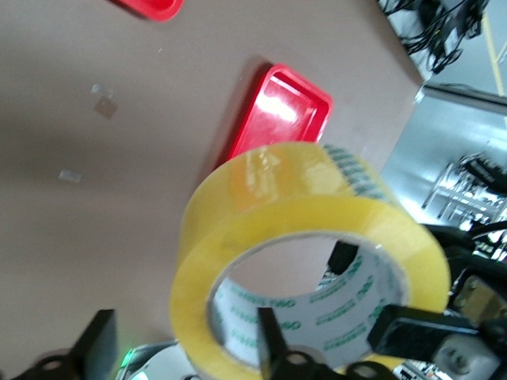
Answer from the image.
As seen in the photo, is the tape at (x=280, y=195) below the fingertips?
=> no
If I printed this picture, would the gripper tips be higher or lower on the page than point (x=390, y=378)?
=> higher
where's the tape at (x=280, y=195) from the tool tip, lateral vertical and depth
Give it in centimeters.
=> right: 4.4, up: 5.8 and forward: 1.3
